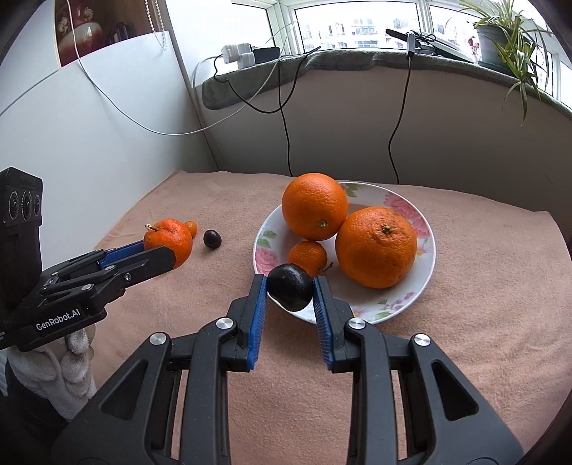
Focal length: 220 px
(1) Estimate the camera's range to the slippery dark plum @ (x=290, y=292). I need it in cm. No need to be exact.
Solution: 11
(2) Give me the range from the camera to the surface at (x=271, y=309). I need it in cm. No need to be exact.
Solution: 20
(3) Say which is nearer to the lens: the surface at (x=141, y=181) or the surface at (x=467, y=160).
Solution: surface at (x=467, y=160)
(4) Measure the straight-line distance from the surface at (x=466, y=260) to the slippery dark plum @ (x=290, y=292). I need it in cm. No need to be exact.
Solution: 21
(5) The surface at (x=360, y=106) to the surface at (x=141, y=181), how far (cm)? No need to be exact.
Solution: 50
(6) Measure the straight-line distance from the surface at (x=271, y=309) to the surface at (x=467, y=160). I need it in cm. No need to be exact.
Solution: 44
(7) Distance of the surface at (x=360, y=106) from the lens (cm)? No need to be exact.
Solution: 35
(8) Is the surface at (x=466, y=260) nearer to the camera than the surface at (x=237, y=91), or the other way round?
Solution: surface at (x=466, y=260)
